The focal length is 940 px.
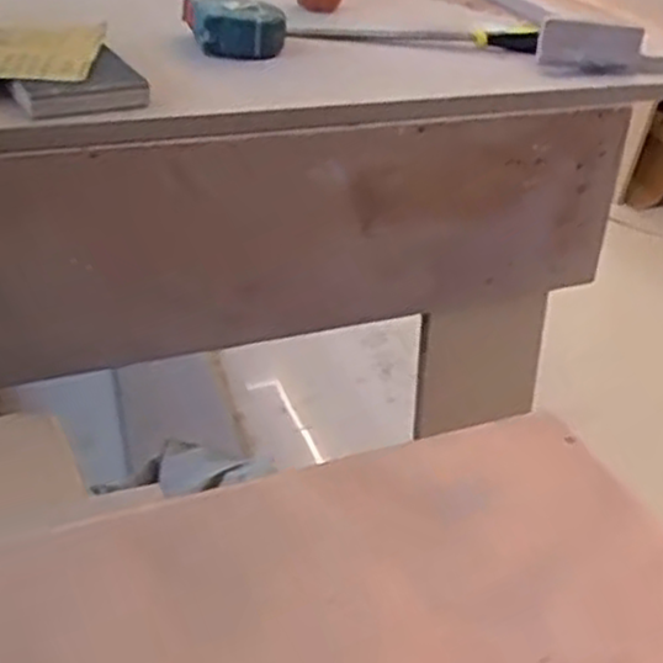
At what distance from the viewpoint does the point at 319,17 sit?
3.320ft

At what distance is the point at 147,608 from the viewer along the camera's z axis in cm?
52.0

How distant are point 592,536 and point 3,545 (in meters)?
0.350

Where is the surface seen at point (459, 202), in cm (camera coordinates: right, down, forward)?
(12.5, -12.6, 90.3)

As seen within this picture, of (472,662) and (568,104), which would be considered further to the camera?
(568,104)

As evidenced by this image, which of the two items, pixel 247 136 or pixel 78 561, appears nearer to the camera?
pixel 78 561

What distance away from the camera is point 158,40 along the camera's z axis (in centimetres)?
86.2

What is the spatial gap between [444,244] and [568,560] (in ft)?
1.363

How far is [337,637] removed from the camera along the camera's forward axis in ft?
1.695

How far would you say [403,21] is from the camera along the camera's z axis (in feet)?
3.487

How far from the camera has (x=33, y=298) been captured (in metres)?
0.770

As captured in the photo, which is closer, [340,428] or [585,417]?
[340,428]

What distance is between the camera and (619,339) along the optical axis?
2.254m

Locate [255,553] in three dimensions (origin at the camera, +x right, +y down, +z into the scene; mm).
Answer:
(-43, 127, 554)

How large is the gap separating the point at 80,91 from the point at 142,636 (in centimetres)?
41.4

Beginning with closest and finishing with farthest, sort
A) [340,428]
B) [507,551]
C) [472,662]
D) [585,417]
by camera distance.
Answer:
[472,662] < [507,551] < [340,428] < [585,417]

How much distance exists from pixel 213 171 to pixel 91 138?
0.317ft

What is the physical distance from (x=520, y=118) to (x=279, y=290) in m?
0.283

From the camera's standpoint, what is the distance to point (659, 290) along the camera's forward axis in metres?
2.285

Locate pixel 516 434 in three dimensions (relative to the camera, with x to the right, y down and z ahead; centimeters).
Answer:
(13.2, 7.3, 66.5)

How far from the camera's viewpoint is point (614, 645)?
0.518 m

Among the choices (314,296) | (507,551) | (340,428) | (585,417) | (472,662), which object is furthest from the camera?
(585,417)

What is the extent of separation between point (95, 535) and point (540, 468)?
0.954 ft
